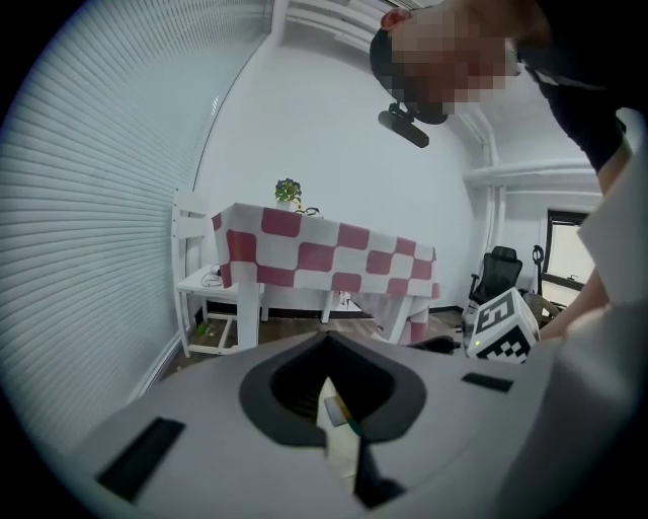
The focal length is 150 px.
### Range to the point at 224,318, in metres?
0.961 metres

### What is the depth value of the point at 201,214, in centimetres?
72.8 centimetres

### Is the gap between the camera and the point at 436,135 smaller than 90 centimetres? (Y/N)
N

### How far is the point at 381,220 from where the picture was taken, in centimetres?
125.4 centimetres

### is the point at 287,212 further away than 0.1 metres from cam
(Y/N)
Y

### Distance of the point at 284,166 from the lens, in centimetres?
94.3 centimetres

